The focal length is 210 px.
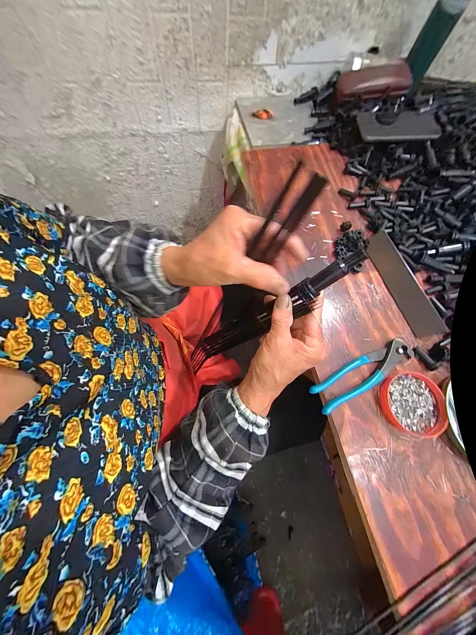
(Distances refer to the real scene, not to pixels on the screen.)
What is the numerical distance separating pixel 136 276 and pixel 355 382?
32.2 centimetres

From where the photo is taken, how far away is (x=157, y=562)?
196 millimetres

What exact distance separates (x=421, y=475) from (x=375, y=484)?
63mm

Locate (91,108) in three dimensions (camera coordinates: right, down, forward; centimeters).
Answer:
(-36.4, -52.1, 51.5)

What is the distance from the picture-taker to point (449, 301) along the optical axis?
33.8 cm

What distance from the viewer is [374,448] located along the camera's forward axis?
0.267 m

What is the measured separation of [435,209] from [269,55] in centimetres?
53.5

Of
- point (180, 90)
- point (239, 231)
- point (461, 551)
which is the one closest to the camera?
point (239, 231)

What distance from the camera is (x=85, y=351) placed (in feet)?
0.591

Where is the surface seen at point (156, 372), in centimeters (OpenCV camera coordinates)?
(-11.4, 7.6, 28.7)

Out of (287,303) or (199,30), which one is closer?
(287,303)

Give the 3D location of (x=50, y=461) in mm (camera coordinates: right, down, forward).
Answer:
(-122, 94, 135)

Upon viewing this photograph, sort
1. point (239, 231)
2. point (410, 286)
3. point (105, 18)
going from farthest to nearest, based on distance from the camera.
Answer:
point (105, 18), point (410, 286), point (239, 231)

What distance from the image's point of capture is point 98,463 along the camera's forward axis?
0.162 meters

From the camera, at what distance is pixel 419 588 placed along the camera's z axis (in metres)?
0.224

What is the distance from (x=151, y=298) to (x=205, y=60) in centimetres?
62.7

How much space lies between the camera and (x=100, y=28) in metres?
0.411

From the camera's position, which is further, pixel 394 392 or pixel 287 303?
pixel 394 392

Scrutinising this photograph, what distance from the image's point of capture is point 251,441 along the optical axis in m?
0.222

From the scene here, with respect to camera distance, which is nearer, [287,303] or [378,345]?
[287,303]

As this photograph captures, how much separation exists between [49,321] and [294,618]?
1.251 metres

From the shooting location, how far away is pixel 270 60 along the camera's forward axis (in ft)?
1.671

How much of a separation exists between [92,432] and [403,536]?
35.7 cm
